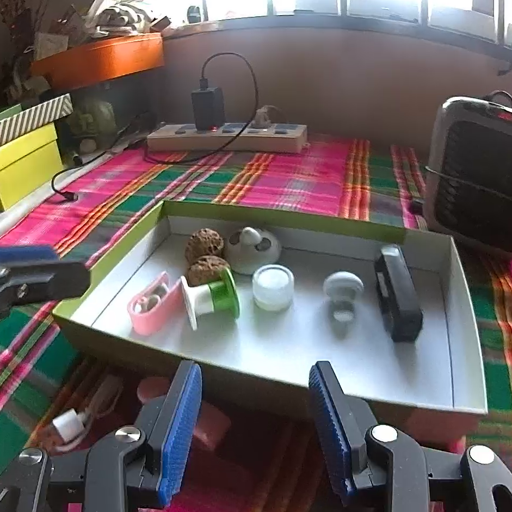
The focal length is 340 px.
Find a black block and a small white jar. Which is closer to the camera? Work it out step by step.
Black block: pixel (399, 294), depth ~ 18.7 cm
Small white jar: pixel (272, 287), depth ~ 21.1 cm
Compare the depths: 18.7 < 21.1
Closer to the camera: black block
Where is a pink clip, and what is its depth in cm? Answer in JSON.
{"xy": [151, 308], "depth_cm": 21.7}
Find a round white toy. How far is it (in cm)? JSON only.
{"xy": [254, 244], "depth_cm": 24.3}
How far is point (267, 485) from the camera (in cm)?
13.7
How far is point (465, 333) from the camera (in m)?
0.162
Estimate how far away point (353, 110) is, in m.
0.503
